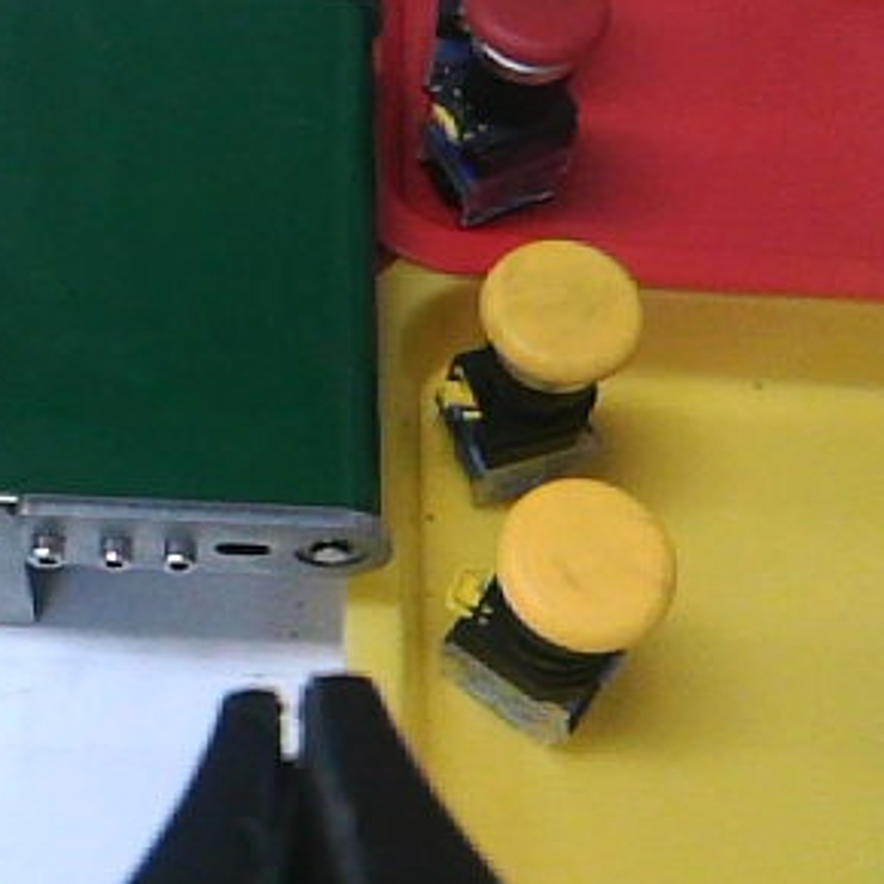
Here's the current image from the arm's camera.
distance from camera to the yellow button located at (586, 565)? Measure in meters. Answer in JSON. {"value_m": 0.314}
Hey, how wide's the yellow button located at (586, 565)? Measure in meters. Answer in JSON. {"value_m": 0.037}
